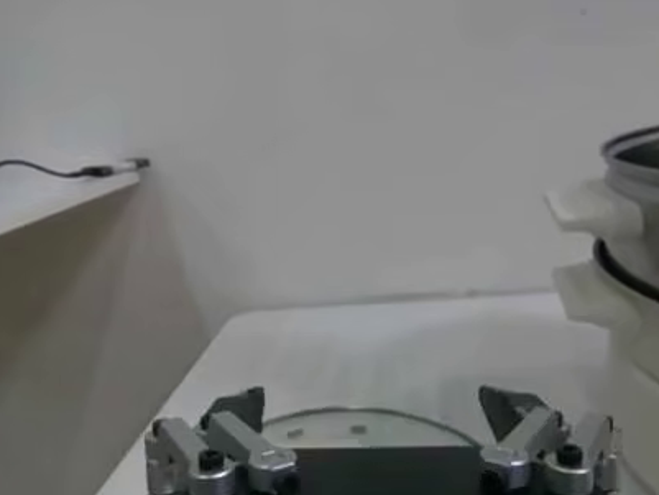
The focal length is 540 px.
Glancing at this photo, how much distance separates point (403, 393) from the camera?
501mm

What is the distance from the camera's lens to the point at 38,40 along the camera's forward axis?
2.379ft

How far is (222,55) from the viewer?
0.68 metres

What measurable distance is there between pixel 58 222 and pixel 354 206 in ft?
1.40

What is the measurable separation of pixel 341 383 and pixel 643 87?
0.47m

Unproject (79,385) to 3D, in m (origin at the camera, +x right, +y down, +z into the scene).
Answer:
(-0.392, 0.217, 0.849)

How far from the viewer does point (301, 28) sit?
656 millimetres

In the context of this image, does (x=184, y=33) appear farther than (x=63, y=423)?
No

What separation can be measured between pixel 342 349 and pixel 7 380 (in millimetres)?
609

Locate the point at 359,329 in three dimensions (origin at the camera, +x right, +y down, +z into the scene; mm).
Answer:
(36, 98, 641)

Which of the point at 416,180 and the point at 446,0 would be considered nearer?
the point at 446,0

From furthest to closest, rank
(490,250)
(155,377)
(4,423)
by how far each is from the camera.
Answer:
(4,423), (155,377), (490,250)

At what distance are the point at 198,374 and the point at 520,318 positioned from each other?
370 millimetres

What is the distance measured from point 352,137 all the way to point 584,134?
0.899 ft

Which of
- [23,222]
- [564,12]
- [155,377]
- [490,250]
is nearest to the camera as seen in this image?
[23,222]

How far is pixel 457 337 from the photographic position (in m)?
0.59

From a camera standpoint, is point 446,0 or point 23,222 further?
point 446,0

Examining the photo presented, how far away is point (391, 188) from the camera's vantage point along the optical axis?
0.69 meters

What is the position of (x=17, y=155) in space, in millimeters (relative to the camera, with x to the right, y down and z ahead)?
(-440, -129, 775)

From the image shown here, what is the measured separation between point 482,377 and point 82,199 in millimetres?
472

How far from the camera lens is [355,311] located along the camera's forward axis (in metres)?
0.70

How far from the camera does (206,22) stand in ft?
2.22

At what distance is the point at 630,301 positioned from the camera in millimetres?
312
